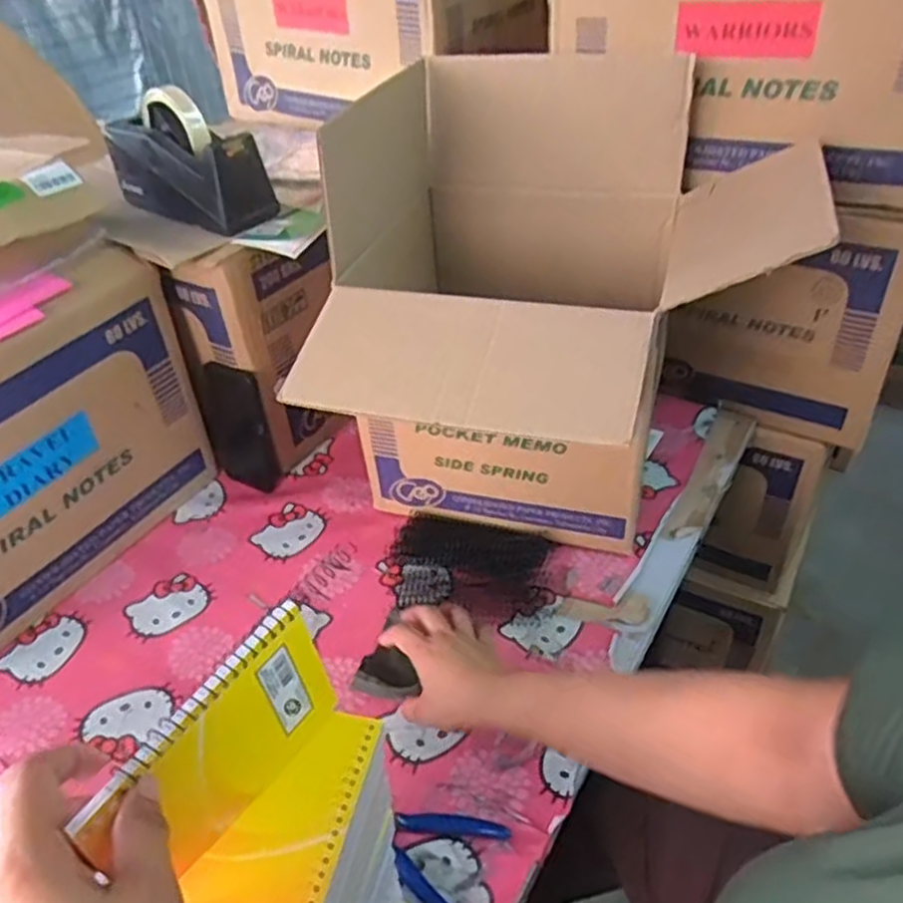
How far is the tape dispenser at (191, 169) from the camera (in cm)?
81.0
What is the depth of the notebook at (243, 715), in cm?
34.9
